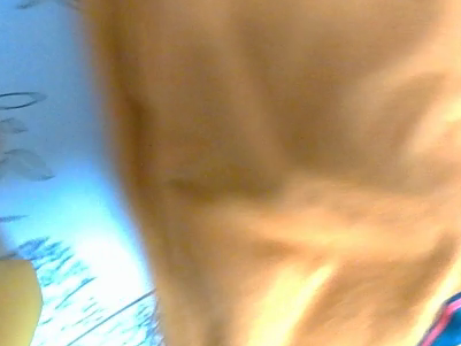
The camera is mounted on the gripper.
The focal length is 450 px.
[request] How far up or down in the gripper frame must the TCP shift to be aligned with the cloth at pixel 319,14?
[reply] Up by 4.1 centimetres.
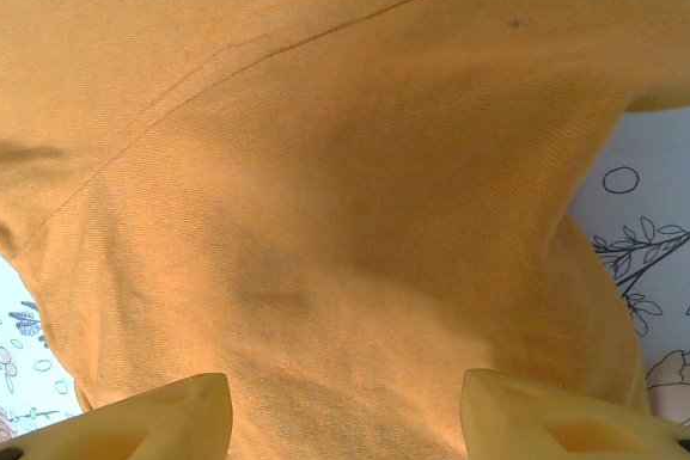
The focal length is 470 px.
[request] How far up or down in the gripper frame must the TCP shift to be aligned with the cloth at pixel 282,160?
[reply] Up by 3.3 centimetres.
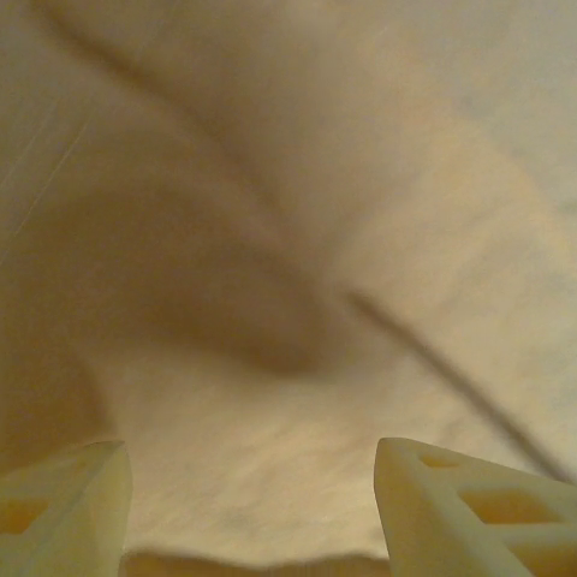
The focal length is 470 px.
[request] How far up or down in the gripper frame must the TCP shift to be aligned with the yellow cloth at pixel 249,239?
[reply] Up by 3.1 centimetres.
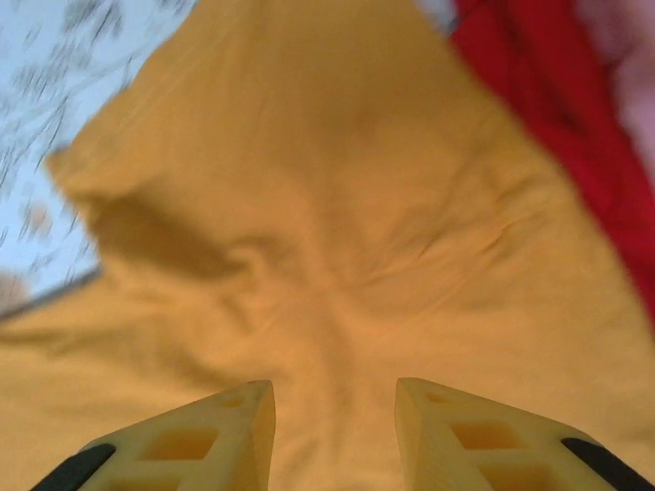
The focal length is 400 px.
[request] How far up or down in the gripper frame must the TCP shift to be aligned with the cloth at pixel 323,219?
[reply] Up by 0.4 centimetres.
